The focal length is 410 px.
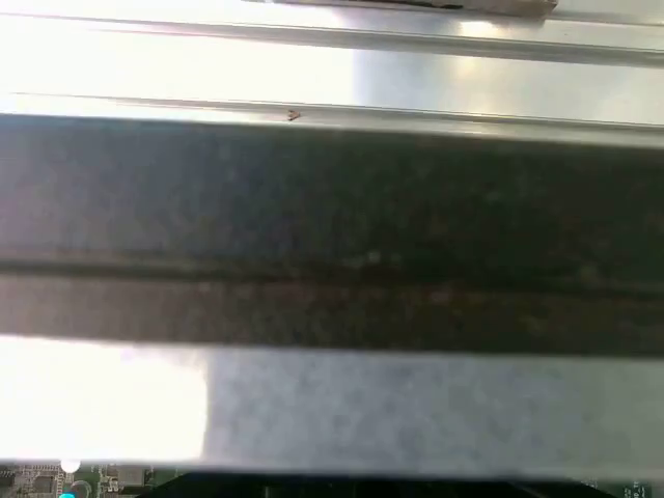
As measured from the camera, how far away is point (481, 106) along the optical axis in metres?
0.210

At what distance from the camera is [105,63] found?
20.4cm

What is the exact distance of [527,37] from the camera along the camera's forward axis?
0.212 m

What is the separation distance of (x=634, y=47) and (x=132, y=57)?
259mm

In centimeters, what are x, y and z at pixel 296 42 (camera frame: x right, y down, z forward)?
(-1.7, -10.8, 20.8)

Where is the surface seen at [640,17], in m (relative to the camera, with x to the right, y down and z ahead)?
(0.164, -0.125, 0.215)

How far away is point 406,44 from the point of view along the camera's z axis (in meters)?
0.210

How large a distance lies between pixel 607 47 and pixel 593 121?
0.135ft

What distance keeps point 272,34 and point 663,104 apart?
206mm

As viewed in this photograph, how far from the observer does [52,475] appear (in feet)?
0.532

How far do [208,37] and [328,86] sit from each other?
6.6 centimetres

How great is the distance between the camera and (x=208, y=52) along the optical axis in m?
0.207

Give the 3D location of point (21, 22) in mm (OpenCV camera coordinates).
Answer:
(-153, -115, 203)

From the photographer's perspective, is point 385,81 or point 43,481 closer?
point 43,481

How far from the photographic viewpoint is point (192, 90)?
206 millimetres

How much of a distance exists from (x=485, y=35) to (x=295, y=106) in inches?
4.14

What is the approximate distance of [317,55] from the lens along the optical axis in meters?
0.209

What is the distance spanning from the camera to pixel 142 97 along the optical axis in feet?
0.671

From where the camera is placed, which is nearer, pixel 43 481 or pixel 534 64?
pixel 43 481
